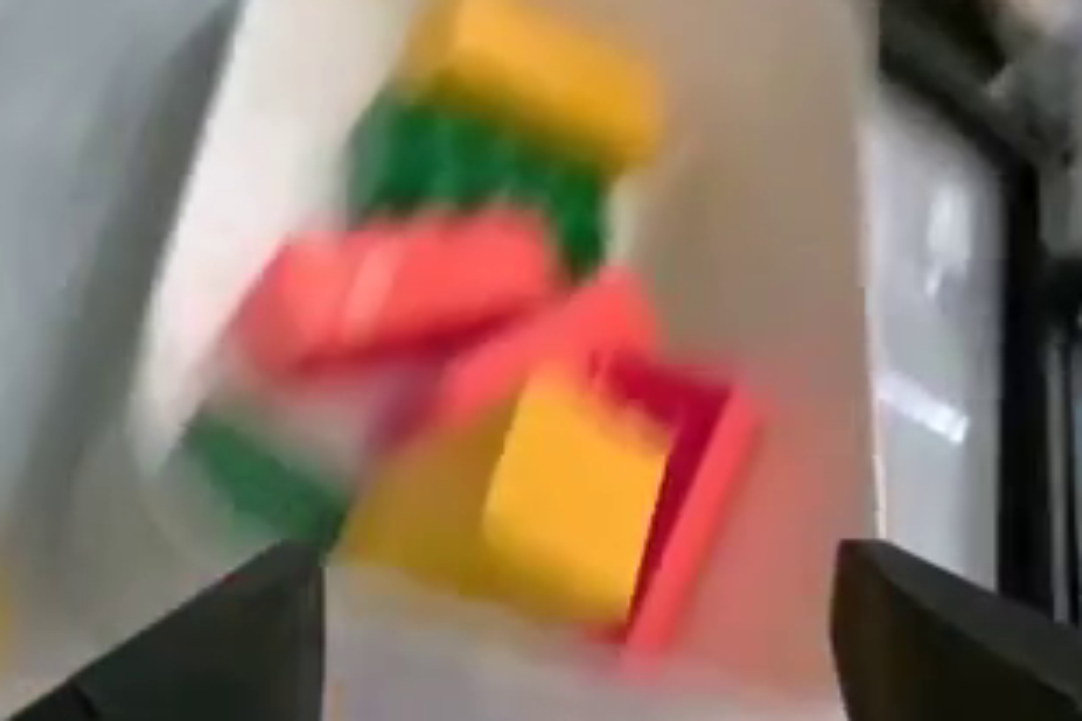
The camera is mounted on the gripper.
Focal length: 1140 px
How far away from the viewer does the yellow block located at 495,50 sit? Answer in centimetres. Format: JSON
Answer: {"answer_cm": 27.9}
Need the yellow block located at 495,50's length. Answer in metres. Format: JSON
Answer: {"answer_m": 0.068}
